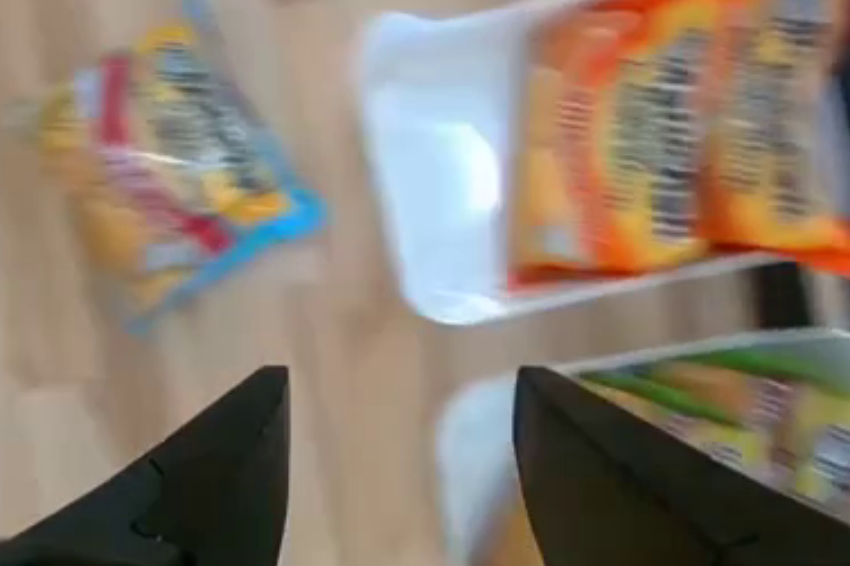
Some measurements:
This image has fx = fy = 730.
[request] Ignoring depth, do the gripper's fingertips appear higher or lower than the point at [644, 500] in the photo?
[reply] higher
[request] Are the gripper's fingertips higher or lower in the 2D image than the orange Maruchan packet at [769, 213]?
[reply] lower
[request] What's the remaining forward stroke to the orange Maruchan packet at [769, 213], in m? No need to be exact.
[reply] 0.19 meters
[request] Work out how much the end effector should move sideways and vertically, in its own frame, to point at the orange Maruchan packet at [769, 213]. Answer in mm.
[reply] 169 millimeters right, 25 millimeters down
